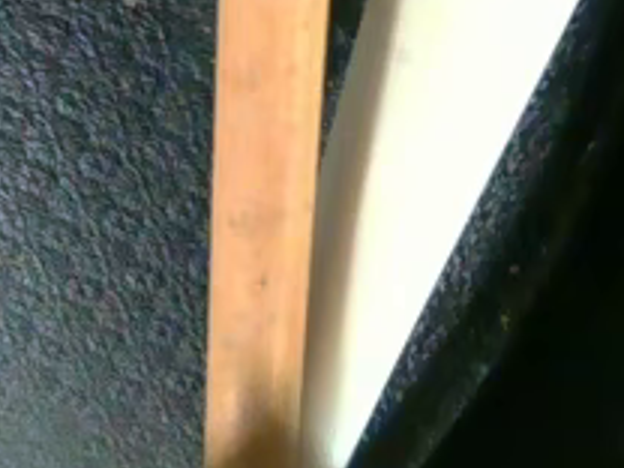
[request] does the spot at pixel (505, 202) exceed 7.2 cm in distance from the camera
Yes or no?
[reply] Yes.
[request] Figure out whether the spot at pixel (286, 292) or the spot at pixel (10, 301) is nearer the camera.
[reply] The spot at pixel (286, 292).
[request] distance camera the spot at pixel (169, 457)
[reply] About 11.0 cm.
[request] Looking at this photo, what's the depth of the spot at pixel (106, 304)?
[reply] About 10.1 cm.
